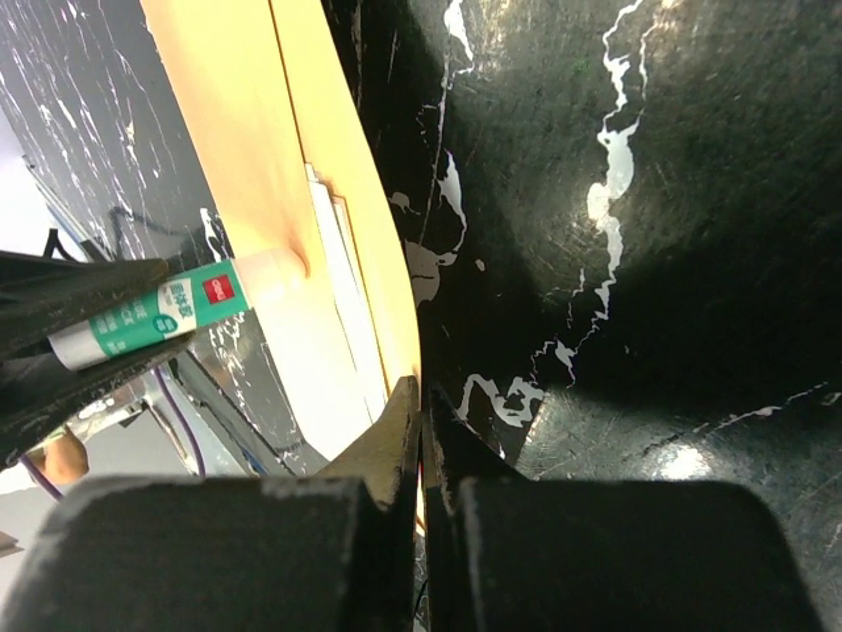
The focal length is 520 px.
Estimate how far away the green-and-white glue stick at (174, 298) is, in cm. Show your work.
Real size ≈ 1.7 cm
Edge pixels: (168, 281), (186, 330)
Size in the image = √((186 − 168)² + (330 − 281)²) = 52 px
Depth = focal length × real size / size in the image = 520 × 1.7 / 52 = 17.0 cm
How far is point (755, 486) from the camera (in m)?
0.095
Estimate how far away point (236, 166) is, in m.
0.195
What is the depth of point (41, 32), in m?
0.314
